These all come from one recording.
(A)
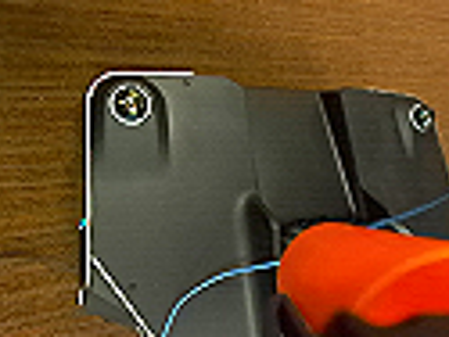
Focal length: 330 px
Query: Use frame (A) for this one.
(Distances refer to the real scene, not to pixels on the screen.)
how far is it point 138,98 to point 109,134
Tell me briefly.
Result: It comes to 6.1 centimeters.
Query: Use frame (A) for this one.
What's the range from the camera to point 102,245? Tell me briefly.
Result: About 39.0 centimeters from the camera.
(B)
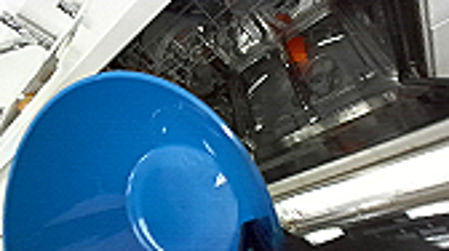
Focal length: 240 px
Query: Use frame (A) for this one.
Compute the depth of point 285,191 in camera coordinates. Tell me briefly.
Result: The depth is 52.5 centimeters.
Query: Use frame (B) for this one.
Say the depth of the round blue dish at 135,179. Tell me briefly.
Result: 19.1 centimeters, roughly.
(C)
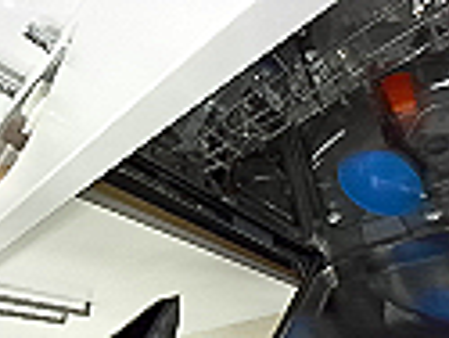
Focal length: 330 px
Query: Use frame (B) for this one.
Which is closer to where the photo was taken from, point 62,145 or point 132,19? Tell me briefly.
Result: Should be point 62,145.
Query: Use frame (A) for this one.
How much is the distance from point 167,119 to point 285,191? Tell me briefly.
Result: About 21.8 centimeters apart.
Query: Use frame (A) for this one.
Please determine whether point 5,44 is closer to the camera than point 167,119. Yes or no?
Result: no
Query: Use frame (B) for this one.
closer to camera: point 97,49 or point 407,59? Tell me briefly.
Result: Point 97,49 is in front.
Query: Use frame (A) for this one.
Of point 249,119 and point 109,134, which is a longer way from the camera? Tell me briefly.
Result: It's point 249,119.
